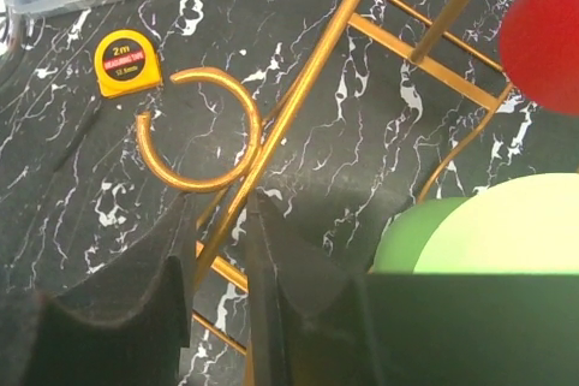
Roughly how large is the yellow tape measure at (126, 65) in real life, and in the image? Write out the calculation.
Physical span ~ 5.8 cm
Edge pixels: (118, 30), (132, 91)
Apparent span = sqrt((132 - 118)**2 + (91 - 30)**2) = 63 px
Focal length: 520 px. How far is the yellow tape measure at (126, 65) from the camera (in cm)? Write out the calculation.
Distance = focal length * physical span / apparent span = 520 * 5.8 / 63 = 47.9 cm
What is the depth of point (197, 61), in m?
0.489
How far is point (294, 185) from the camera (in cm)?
47.0
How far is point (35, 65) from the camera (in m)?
0.499
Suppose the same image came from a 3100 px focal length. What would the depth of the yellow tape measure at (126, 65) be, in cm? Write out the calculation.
Distance = focal length * physical span / apparent span = 3100 * 5.8 / 63 = 285.4 cm
